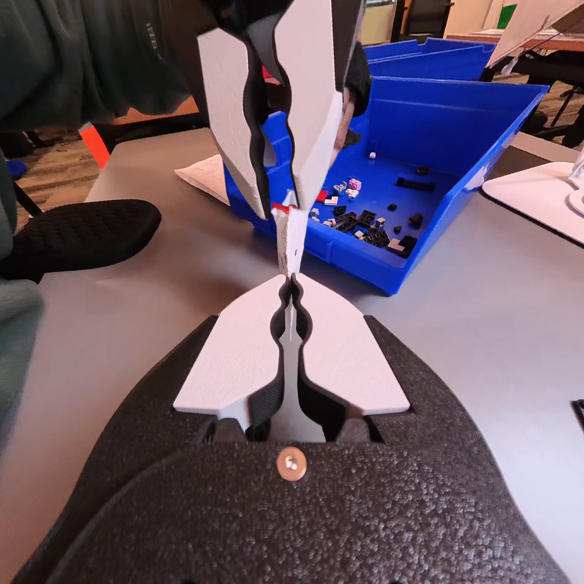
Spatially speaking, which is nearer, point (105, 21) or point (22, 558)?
point (22, 558)

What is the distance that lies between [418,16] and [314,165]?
4492 mm

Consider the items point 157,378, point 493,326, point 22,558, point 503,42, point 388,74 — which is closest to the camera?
point 157,378

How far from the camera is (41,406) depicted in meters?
0.18

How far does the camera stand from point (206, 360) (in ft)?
0.25

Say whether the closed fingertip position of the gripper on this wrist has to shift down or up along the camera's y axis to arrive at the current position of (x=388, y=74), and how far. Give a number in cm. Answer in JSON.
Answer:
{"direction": "up", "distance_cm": 39.8}

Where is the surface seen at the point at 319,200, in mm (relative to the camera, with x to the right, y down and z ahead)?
(37, -122, 326)

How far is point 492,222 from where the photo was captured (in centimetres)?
28.0

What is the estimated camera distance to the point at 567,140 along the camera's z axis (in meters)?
1.54

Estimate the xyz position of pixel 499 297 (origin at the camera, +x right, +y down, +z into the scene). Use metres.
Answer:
(0.180, 0.005, 0.212)

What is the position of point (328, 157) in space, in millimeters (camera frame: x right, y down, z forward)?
(19, -70, 127)

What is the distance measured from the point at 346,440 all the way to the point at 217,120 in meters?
0.15

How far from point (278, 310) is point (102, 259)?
0.901 ft

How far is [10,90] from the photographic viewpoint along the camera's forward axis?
213 millimetres

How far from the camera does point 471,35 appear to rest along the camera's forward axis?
1438 mm

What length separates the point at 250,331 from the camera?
8.9 cm

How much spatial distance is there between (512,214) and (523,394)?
230 mm

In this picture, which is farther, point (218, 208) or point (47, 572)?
point (218, 208)

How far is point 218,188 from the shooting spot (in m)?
0.36

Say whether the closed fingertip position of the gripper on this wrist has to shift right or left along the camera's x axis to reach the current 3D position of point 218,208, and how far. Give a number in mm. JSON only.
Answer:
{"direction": "left", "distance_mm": 104}

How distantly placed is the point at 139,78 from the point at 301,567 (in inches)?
13.79

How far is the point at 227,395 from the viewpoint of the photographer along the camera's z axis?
6.7 centimetres

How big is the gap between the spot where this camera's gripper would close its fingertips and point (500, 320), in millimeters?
179

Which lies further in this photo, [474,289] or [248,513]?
[474,289]

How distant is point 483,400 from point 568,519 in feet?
0.19

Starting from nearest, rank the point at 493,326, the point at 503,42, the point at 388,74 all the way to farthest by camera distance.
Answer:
1. the point at 493,326
2. the point at 503,42
3. the point at 388,74

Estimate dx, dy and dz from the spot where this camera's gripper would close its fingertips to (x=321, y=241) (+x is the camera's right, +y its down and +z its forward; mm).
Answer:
(26, -35, 65)
